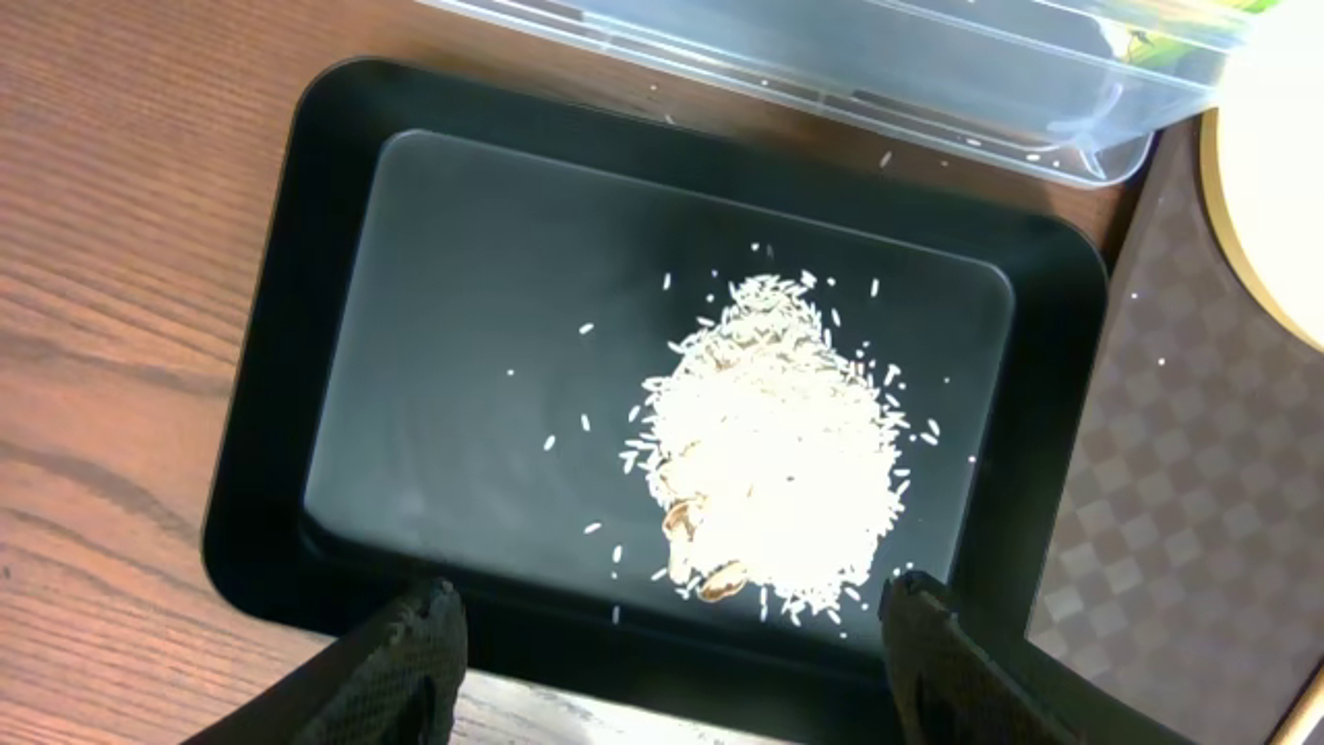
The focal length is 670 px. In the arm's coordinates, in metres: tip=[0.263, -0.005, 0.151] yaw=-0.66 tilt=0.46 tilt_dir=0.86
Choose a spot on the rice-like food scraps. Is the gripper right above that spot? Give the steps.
Rice-like food scraps: at (776, 443)
Where the gripper would land: (653, 465)
Offset right in the image: about 0.047 m
Offset up in the image: about 0.008 m
Image right, in the arm's axes = (cos(yaw), sin(yaw)) = (cos(-0.66), sin(-0.66)) = (0.790, -0.613)
Image up, in the arm's axes = (-sin(yaw), cos(yaw)) = (0.613, 0.790)
Move = offset right * image right + offset up * image up = 0.047 * (0.790, -0.613) + 0.008 * (0.613, 0.790) = (0.042, -0.022) m
Target = tip + move = (0.263, -0.005) + (0.042, -0.022) = (0.305, -0.027) m
Length of the move = sqrt(0.042^2 + (-0.022)^2) = 0.047 m
Lined up (within 0.02 m)? 0.047 >= 0.02, so no
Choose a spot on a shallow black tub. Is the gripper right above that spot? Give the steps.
Shallow black tub: at (458, 311)
Where the gripper would land: (653, 465)
Offset right in the image: about -0.074 m
Offset up in the image: about 0.058 m
Image right, in the arm's axes = (cos(yaw), sin(yaw)) = (cos(-0.66), sin(-0.66)) = (0.790, -0.613)
Image up, in the arm's axes = (-sin(yaw), cos(yaw)) = (0.613, 0.790)
Move = offset right * image right + offset up * image up = -0.074 * (0.790, -0.613) + 0.058 * (0.613, 0.790) = (-0.023, 0.091) m
Target = tip + move = (0.263, -0.005) + (-0.023, 0.091) = (0.240, 0.086) m
Length of the move = sqrt((-0.023)^2 + 0.091^2) = 0.094 m
Lined up (within 0.02 m)? 0.094 >= 0.02, so no
